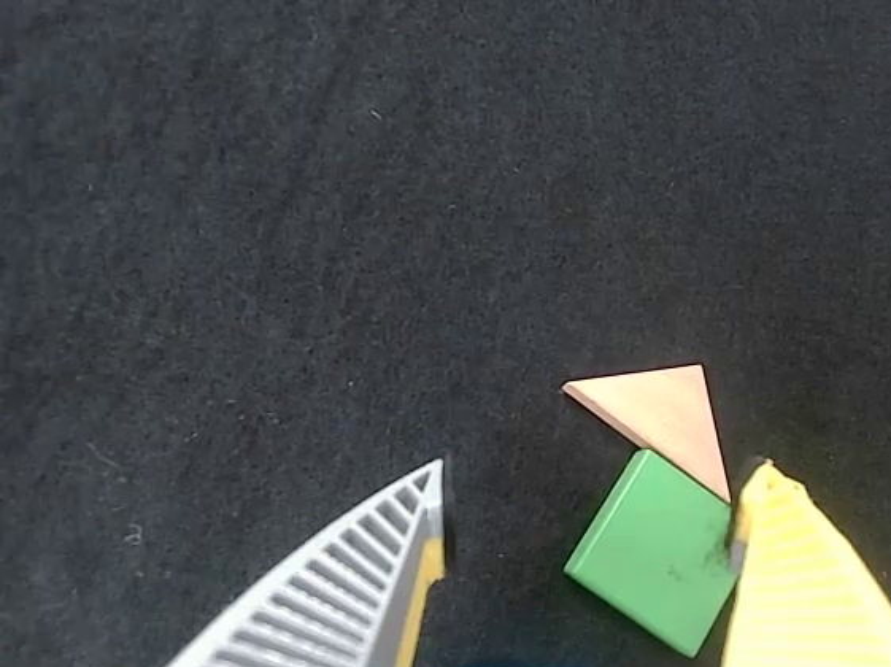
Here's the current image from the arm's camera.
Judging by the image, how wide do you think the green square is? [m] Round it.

0.04 m.

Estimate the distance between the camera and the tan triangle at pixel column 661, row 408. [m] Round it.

0.18 m.

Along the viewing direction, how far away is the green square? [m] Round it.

0.17 m.

